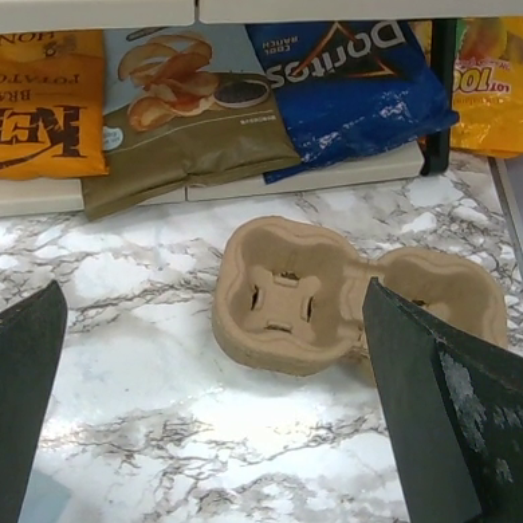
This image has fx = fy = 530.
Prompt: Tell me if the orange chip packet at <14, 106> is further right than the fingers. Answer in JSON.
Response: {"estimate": false}

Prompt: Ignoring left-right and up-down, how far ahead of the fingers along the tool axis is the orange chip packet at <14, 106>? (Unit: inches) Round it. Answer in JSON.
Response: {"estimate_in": 12}

